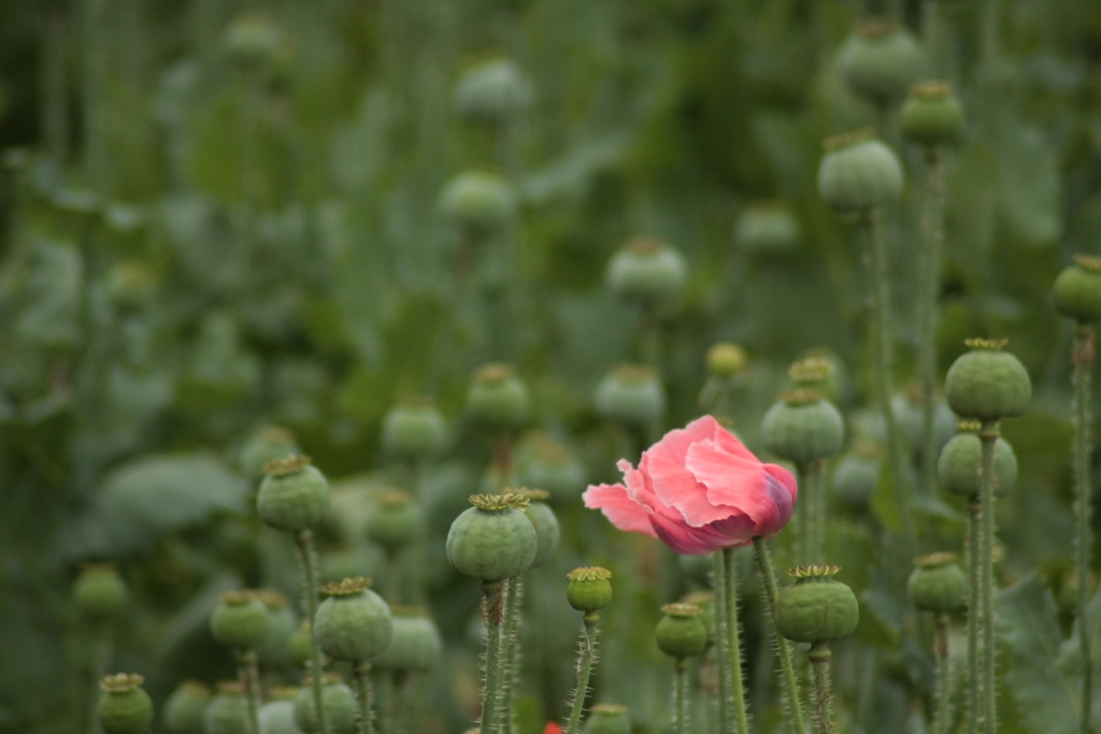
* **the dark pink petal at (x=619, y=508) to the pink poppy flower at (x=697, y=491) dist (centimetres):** 6.6
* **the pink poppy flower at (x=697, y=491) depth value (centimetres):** 82.1
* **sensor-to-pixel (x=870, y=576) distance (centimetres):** 110.3
